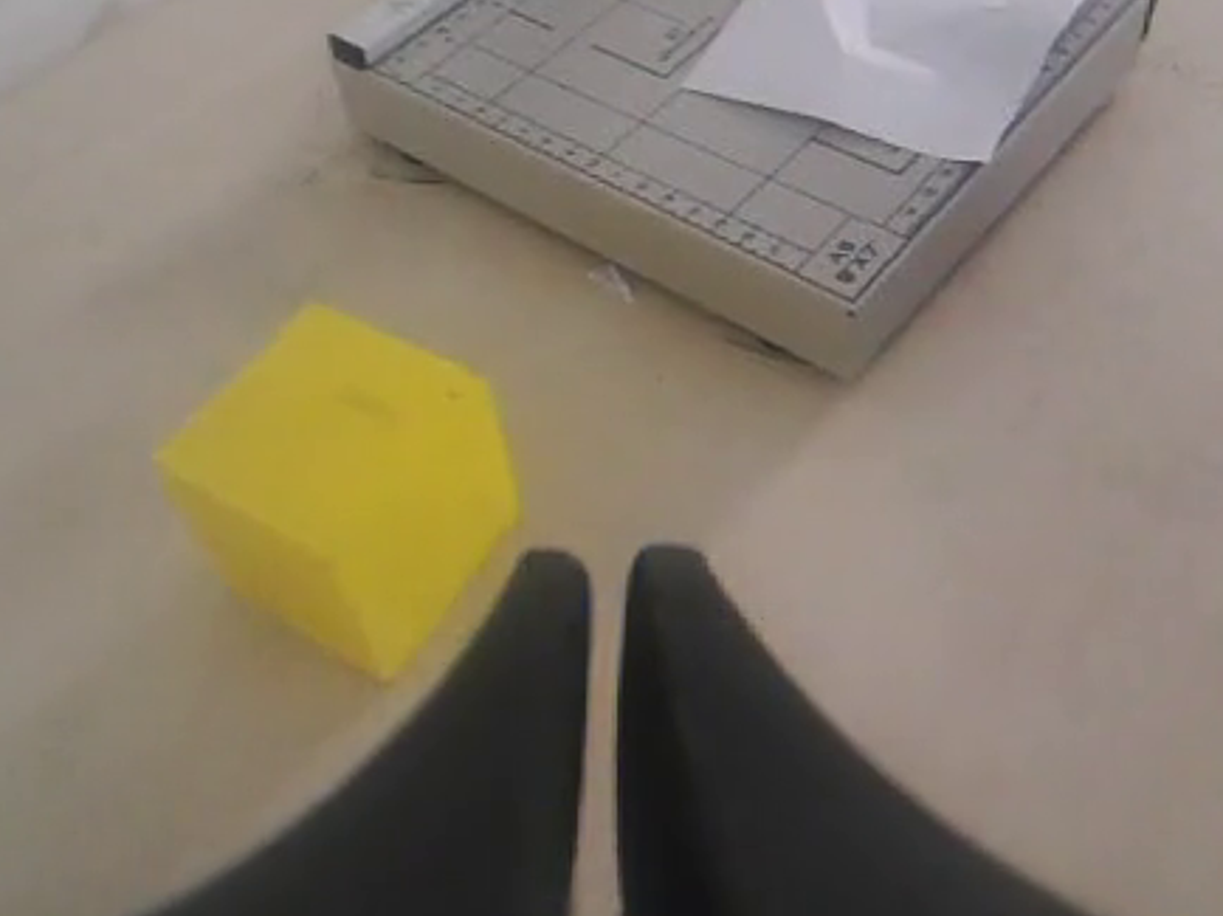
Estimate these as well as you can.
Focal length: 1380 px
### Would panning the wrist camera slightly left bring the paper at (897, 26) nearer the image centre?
no

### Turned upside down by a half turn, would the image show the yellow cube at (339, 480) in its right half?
yes

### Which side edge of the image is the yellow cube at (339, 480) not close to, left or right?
right

